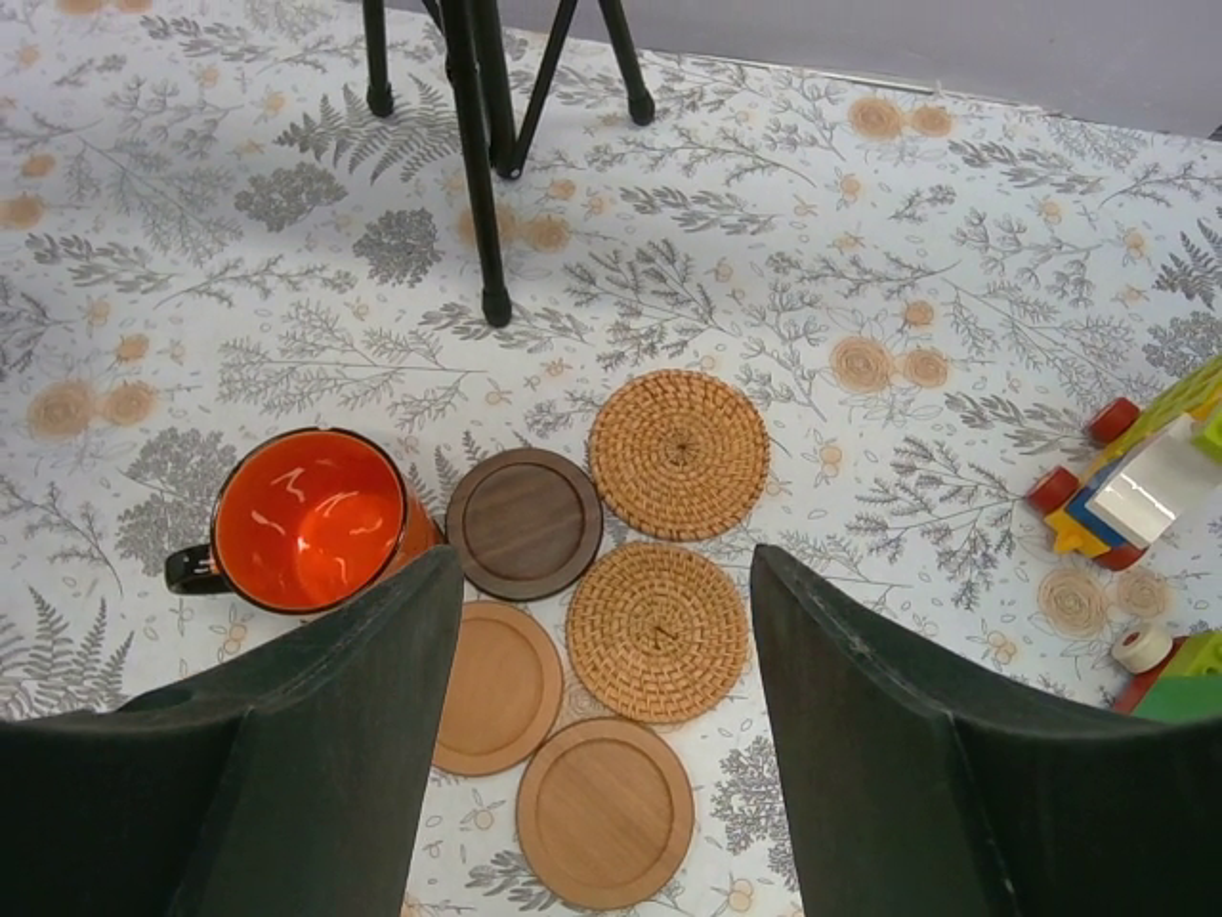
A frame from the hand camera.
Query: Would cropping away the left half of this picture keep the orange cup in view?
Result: No.
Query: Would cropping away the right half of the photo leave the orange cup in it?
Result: Yes.
